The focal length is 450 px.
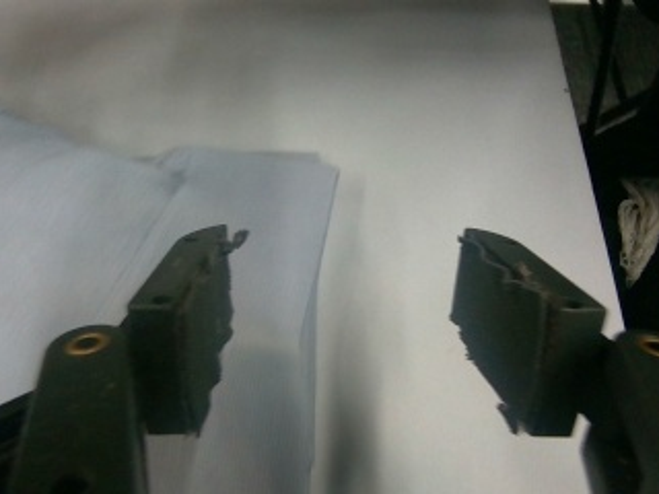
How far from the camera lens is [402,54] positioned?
21.6cm

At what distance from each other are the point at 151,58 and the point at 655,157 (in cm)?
26.7

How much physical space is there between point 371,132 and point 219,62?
0.09 m

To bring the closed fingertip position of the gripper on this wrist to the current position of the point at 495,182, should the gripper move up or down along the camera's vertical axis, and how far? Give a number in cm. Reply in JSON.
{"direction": "up", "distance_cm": 3.3}

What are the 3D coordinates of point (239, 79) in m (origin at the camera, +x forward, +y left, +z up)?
(0.212, 0.043, 0.081)

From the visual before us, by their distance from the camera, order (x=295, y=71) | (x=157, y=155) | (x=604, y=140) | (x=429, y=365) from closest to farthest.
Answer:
(x=429, y=365) → (x=157, y=155) → (x=295, y=71) → (x=604, y=140)

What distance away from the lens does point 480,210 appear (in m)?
0.18

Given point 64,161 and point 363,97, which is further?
point 363,97

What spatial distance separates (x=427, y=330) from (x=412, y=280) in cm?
1.9

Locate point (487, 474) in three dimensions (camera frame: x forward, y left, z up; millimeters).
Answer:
(149, -51, -75)

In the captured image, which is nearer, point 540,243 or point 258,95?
point 540,243

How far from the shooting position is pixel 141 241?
0.552 feet

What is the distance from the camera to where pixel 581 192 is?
18.7cm

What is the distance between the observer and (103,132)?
0.20 meters

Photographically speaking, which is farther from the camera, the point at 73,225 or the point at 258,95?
the point at 258,95

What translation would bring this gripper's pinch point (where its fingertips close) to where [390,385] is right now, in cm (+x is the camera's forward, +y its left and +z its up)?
(4.7, -1.8, -4.3)

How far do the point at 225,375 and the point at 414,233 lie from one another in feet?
0.30

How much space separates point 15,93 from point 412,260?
210 mm

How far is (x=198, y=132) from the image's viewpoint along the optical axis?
0.660 ft

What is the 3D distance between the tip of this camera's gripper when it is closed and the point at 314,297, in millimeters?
59

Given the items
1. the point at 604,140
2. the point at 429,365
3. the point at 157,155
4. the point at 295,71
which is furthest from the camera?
the point at 604,140

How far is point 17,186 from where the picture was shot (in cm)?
17.5

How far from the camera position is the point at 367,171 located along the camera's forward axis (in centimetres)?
19.2

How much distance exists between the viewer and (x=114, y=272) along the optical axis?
0.537 feet

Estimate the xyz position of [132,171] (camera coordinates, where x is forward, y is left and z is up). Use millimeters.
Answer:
(180, 82, 31)

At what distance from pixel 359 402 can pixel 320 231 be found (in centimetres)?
6.6

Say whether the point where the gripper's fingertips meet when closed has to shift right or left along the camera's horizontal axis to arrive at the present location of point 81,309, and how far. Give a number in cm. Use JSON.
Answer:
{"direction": "left", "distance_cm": 9.4}
